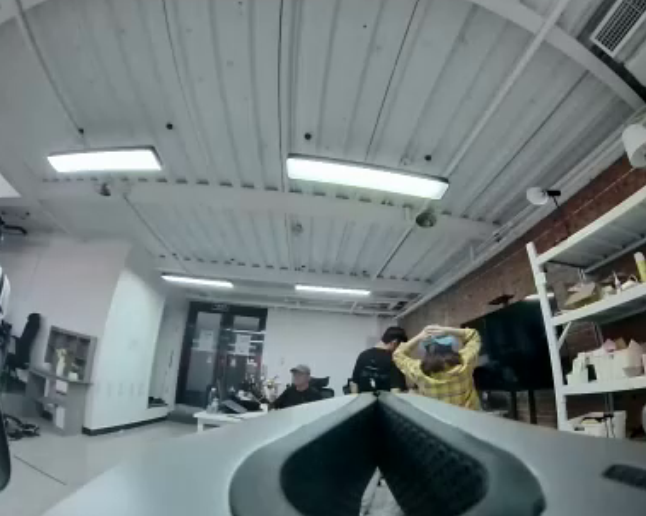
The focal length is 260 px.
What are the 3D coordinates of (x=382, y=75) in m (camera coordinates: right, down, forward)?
(0.335, -1.168, 1.418)

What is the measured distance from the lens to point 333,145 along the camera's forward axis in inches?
78.00

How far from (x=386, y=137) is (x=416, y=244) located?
1.775 metres

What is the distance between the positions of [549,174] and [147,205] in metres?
4.369

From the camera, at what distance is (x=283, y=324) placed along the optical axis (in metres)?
5.028

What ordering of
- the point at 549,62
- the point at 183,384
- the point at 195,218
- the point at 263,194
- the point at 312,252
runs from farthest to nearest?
1. the point at 183,384
2. the point at 312,252
3. the point at 195,218
4. the point at 263,194
5. the point at 549,62

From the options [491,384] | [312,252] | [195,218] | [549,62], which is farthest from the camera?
[312,252]

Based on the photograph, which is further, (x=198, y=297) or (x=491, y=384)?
(x=198, y=297)

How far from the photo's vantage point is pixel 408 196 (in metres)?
2.413

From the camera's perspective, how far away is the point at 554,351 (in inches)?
41.07

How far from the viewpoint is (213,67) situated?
57.25 inches

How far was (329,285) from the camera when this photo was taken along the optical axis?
410.3 cm

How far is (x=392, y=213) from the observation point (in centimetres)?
252.3

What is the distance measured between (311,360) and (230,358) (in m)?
1.559

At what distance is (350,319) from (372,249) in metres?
2.162

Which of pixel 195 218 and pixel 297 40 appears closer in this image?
pixel 297 40

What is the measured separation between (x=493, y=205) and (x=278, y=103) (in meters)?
2.296

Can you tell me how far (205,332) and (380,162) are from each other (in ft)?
15.257

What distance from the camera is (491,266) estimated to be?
2.565 m

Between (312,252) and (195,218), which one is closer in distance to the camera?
(195,218)

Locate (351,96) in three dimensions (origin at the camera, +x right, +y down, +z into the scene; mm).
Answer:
(161, -1095, 1578)

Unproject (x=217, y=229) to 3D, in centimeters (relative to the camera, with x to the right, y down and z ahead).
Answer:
(-136.9, -37.6, 330.2)

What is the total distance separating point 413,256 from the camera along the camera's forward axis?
355.5 cm
